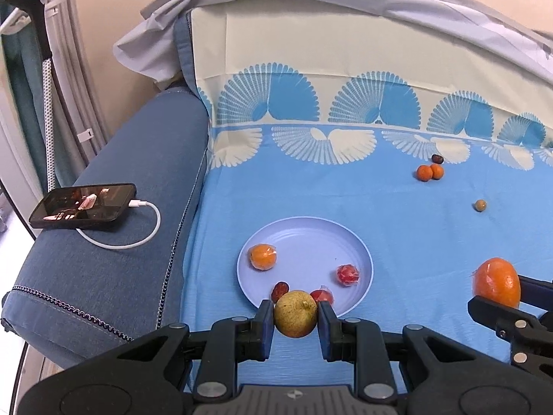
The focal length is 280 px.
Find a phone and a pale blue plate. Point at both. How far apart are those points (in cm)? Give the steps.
Phone: pixel (84, 205), depth ≈ 28.5 cm
Pale blue plate: pixel (306, 243), depth ≈ 46.7 cm
Offset in the image plane ≈ 28.8 cm
Depth offset = 46.7 - 28.5 = 18.2 cm
Straight-line distance = √(offset in the image plane² + depth offset²) = √(28.8² + 18.2²) = 34.1 cm
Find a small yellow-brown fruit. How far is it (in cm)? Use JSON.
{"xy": [296, 313], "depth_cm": 13.1}
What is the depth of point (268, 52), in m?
0.602
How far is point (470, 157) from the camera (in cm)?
68.0
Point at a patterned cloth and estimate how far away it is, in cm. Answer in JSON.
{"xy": [382, 220], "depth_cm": 51.7}
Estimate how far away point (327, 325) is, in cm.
11.1
